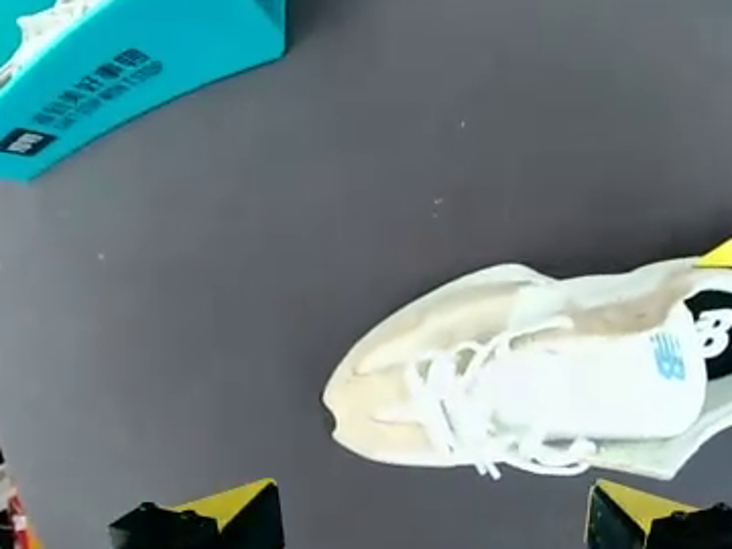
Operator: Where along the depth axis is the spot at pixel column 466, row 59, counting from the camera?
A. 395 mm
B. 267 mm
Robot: B.
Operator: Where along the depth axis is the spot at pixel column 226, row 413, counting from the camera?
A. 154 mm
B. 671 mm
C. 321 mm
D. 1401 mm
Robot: C.
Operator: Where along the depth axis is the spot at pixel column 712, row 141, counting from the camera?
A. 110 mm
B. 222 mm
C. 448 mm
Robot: B.
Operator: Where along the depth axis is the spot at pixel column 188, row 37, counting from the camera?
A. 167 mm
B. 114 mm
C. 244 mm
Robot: C.
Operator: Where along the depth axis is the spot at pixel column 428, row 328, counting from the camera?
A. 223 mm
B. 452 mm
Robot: A.
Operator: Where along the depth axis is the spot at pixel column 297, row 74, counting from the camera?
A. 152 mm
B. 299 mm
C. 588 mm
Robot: B.
